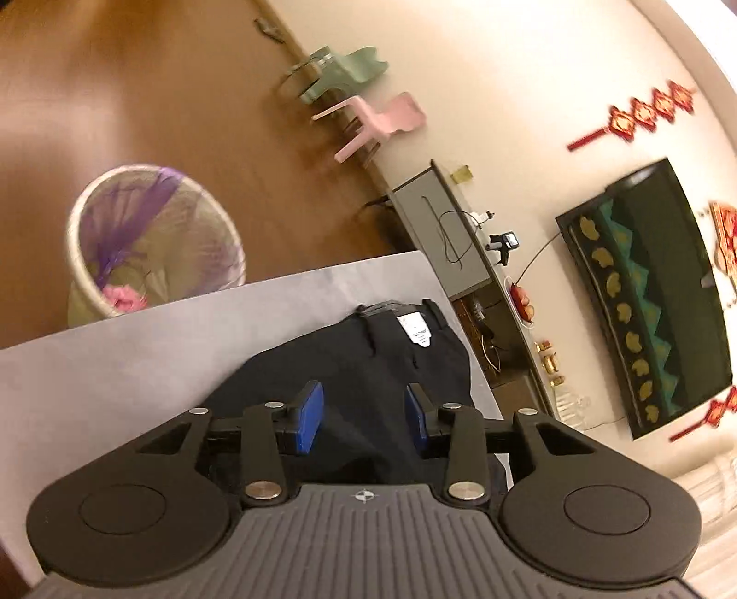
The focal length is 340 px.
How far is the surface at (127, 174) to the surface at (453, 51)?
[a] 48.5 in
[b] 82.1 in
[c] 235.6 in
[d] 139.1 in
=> [b]
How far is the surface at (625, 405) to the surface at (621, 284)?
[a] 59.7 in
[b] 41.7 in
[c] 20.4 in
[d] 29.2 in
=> [d]
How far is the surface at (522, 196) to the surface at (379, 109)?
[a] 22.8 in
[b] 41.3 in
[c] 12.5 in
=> [b]
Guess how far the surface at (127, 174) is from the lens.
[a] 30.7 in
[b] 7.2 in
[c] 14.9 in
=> [c]
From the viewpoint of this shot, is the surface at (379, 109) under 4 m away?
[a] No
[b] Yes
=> [b]
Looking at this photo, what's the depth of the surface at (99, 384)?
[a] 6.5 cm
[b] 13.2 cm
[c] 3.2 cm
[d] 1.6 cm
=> [b]
